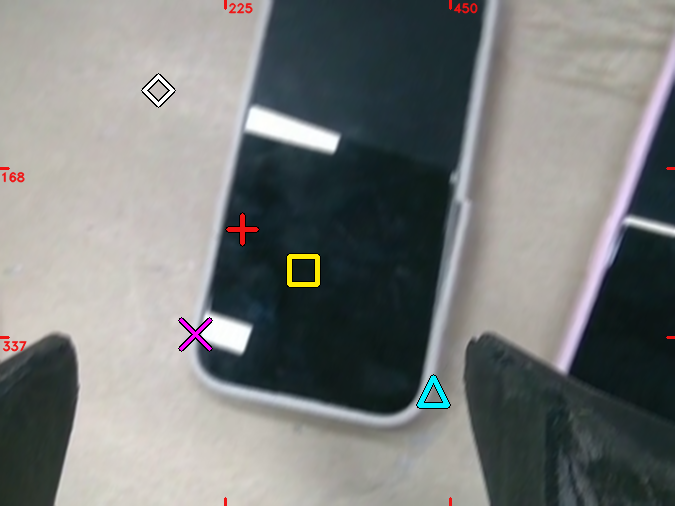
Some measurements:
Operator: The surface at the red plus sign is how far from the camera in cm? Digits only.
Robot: 22.1
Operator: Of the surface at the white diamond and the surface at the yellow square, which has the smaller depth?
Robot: surface at the yellow square
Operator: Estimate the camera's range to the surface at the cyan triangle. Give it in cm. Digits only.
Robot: 21.3
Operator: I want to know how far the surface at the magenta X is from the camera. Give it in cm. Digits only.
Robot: 21.5
